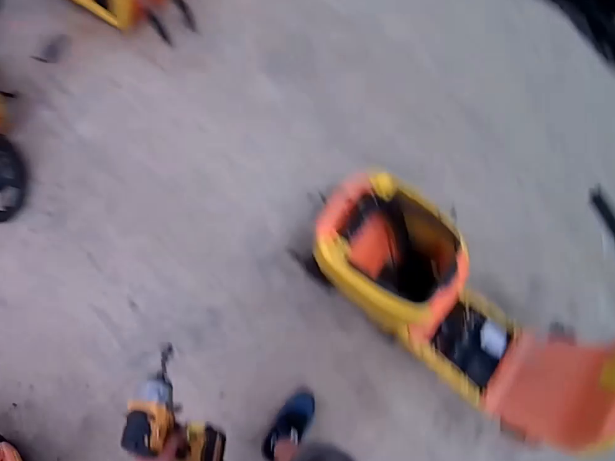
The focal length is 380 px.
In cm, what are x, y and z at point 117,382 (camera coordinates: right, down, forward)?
(-62.0, 51.3, 109.2)

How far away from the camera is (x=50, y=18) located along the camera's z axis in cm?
134.2

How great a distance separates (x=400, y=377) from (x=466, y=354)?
0.22 metres

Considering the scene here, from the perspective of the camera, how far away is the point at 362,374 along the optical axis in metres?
1.16

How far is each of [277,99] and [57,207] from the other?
91.3cm

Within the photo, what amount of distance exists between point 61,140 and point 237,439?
1255 millimetres

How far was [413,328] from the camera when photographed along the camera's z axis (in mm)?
1042

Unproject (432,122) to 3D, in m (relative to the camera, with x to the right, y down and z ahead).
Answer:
(0.471, -0.394, 1.315)

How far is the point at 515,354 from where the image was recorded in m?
0.99

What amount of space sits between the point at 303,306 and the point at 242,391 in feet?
1.12

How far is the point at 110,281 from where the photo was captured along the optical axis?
1.16 m

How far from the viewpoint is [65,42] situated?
128.6cm

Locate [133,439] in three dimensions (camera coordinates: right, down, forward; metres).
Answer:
(-0.216, 0.275, 0.407)

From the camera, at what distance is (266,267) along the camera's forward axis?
4.100ft

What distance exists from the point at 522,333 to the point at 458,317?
223 mm

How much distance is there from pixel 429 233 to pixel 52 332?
1.27m

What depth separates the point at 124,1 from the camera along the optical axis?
1212 mm

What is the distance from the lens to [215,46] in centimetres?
135.2
